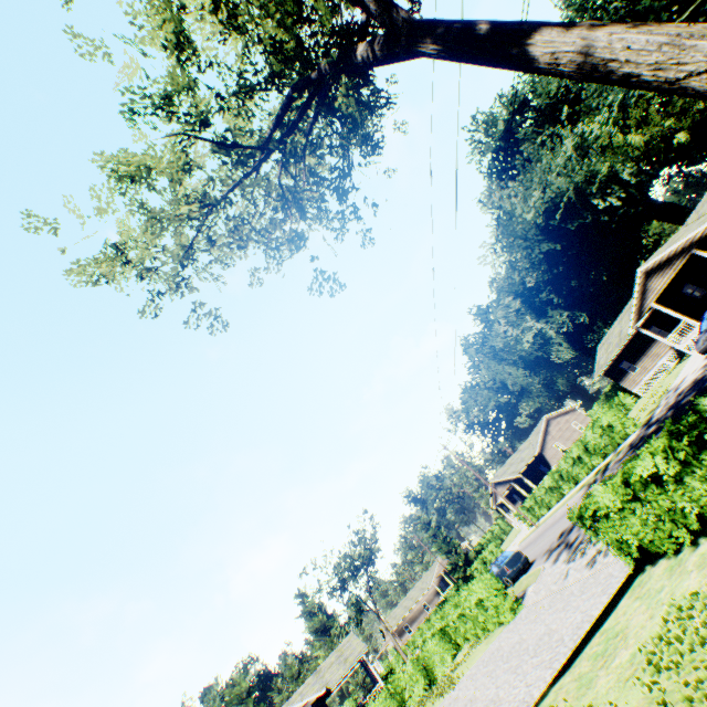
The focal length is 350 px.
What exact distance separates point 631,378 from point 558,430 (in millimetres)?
13047

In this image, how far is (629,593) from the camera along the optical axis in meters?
8.85

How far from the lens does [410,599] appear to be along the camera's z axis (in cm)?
6850

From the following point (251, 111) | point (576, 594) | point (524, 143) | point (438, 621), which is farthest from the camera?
point (524, 143)

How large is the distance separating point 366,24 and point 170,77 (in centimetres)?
551

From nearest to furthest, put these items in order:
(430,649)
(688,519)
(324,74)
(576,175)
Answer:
1. (688,519)
2. (324,74)
3. (430,649)
4. (576,175)

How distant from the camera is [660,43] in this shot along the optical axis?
355 centimetres

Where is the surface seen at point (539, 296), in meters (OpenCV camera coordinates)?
(28.47, -8.70, 54.06)

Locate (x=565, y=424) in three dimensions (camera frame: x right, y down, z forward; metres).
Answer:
(29.59, 9.96, 49.44)

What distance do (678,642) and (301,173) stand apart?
17802 millimetres

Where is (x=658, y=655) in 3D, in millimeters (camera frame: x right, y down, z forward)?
(4999, 4945, 5785)

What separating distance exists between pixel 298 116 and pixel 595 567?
17247 mm

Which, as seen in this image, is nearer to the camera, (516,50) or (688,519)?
(516,50)

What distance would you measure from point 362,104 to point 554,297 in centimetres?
4867

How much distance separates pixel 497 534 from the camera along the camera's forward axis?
218 ft

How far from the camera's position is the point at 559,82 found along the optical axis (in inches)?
1822

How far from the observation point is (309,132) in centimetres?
1312

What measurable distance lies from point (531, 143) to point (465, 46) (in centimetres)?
5807

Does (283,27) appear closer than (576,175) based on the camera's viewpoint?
Yes

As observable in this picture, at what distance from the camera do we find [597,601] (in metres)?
9.43

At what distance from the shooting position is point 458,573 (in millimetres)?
53844

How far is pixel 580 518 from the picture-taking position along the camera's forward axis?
9906mm

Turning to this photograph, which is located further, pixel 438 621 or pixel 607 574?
pixel 438 621
